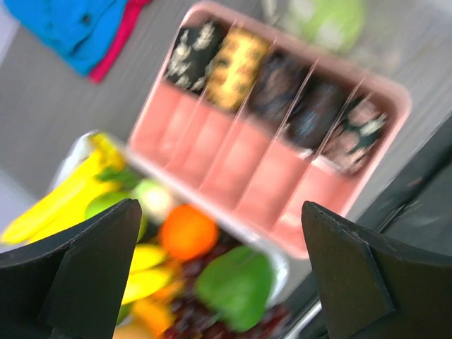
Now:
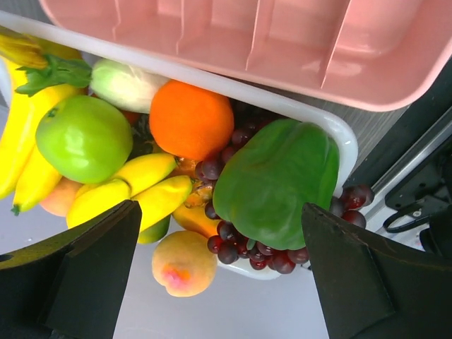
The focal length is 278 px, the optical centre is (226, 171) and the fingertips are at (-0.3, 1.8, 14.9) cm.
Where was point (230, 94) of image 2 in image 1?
[219, 223]
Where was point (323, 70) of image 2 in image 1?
[273, 224]
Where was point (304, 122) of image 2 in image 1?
[258, 250]
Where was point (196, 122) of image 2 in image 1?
[193, 234]
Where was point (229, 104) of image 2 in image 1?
[215, 229]
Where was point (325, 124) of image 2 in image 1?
[270, 254]
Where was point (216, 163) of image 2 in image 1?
[201, 262]
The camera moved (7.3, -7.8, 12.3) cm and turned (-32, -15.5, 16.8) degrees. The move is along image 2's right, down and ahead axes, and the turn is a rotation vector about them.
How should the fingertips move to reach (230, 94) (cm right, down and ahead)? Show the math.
Same point in image 1: (219, 223)
Lens distortion: small
Without the rotation = (219, 223) rotated by (32, 15.5, -16.8) degrees = (291, 50)
Shift in x = 291 - 230 = 61 px
Pixels from centre = 291 - 226 = 65 px
Depth = (focal length * move right - pixels from centre * move ahead) / shift = (278 * 7.3 - 65 * 12.3) / 61 = (2029.4 - 799.5) / 61 = 1229.9 / 61 = 20.2 cm
Right of the camera = (x - centre x) * depth / focal length = (230 - 226) * 20.2 / 278 = 0.3 cm
Down from the camera = (y - centre y) * depth / focal length = (94 - 171) * 20.2 / 278 = -5.6 cm
Offset = (right, down, depth) - fingertips = (0.3, -5.6, 20.2) - (-0.3, 1.8, 14.9) = (0.6, -7.4, 5.3) cm
Between the fingers? no
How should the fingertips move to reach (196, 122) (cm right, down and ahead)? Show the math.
Same point in image 1: (193, 234)
Lens distortion: small
Without the rotation = (193, 234) rotated by (32, 15.5, -16.8) degrees = (266, 71)
Shift in x = 266 - 196 = 70 px
Pixels from centre = 266 - 226 = 40 px
Depth = (focal length * move right - pixels from centre * move ahead) / shift = (278 * 7.3 - 40 * 12.3) / 70 = (2029.4 - 492) / 70 = 1537.4 / 70 = 22.0 cm
Right of the camera = (x - centre x) * depth / focal length = (196 - 226) * 22.0 / 278 = -2.4 cm
Down from the camera = (y - centre y) * depth / focal length = (122 - 171) * 22.0 / 278 = -3.9 cm
Offset = (right, down, depth) - fingertips = (-2.4, -3.9, 22.0) - (-0.3, 1.8, 14.9) = (-2.1, -5.7, 7.1) cm
Between the fingers? no
